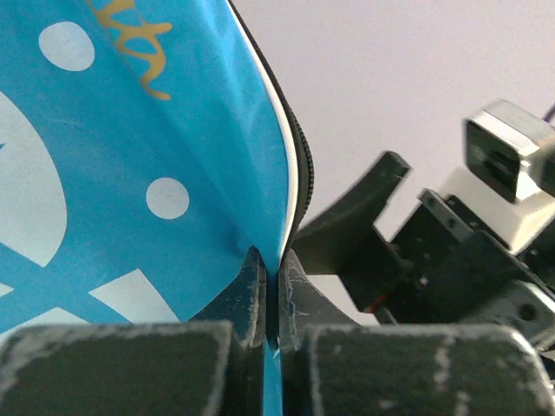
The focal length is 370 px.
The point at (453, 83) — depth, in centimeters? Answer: 69.2 centimeters
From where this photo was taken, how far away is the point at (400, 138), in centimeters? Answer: 75.2 centimeters
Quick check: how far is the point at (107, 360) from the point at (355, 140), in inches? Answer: 30.4 inches
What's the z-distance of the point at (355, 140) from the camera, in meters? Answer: 0.770 meters
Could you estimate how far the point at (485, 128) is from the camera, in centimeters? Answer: 18.9 centimeters
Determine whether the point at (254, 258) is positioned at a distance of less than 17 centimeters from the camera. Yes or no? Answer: yes
